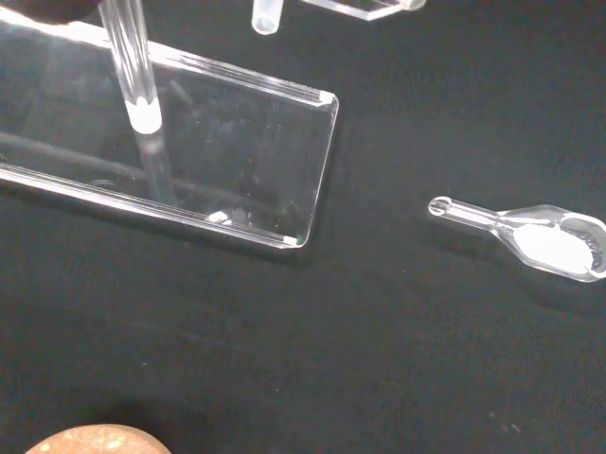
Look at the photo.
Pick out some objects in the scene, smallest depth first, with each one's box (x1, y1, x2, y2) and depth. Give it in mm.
clear plastic tray: [0, 9, 338, 249]; 321 mm
glass weighing funnel: [428, 197, 606, 282]; 325 mm

